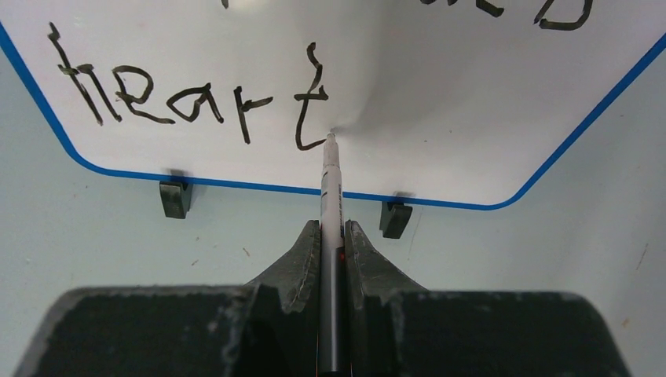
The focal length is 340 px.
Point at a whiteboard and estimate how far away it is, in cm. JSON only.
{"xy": [199, 89], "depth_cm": 17.1}
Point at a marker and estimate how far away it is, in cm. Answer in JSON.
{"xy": [334, 349], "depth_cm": 8.8}
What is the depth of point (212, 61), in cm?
15.9
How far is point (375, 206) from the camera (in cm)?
26.1
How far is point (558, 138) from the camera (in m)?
0.20
